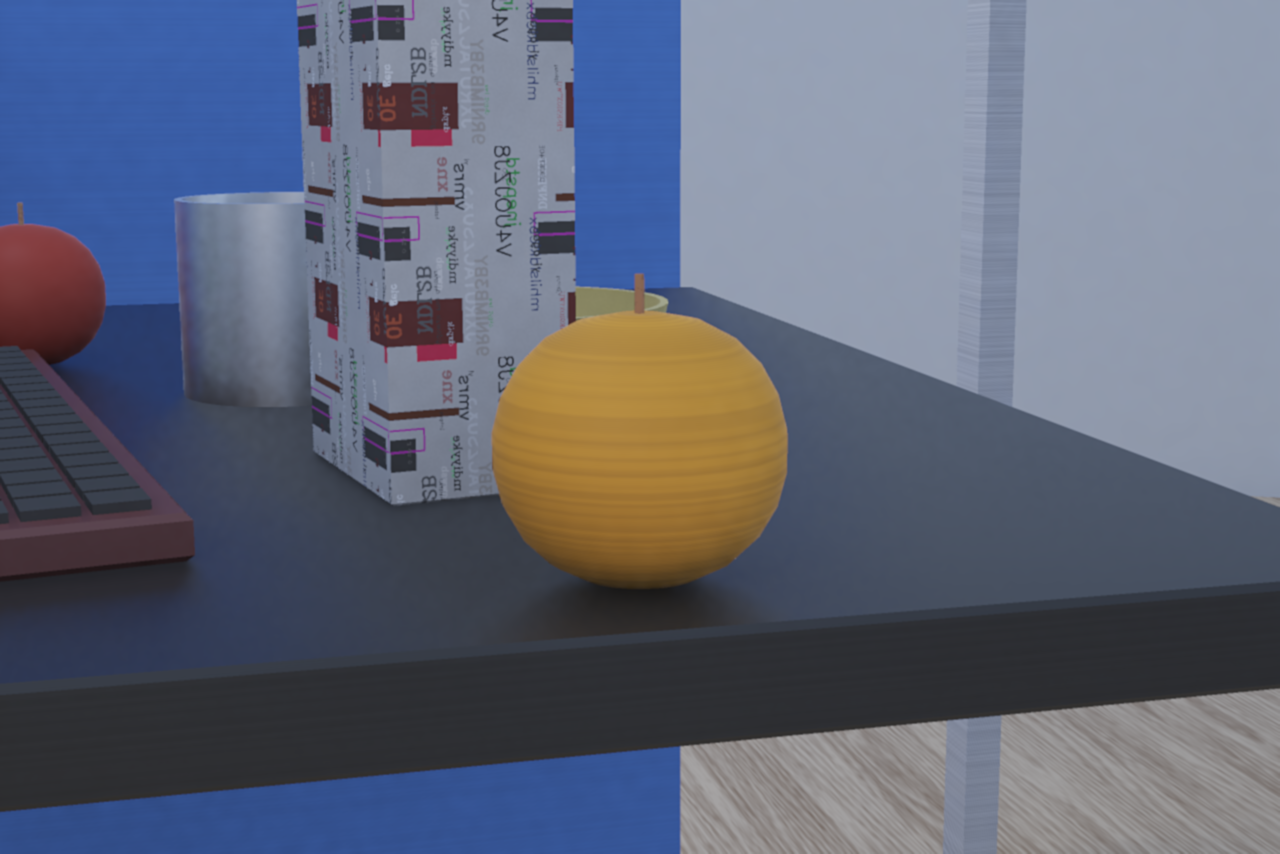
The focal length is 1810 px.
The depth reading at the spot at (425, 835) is 1289 mm.
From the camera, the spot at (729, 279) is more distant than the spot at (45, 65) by 3017 mm.
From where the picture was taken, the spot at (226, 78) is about 1163 mm away.
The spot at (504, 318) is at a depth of 574 mm.
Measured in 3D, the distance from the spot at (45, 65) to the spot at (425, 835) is 585 mm.
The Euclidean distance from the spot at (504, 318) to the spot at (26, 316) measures 342 mm.
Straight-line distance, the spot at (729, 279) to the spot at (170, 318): 3162 mm.
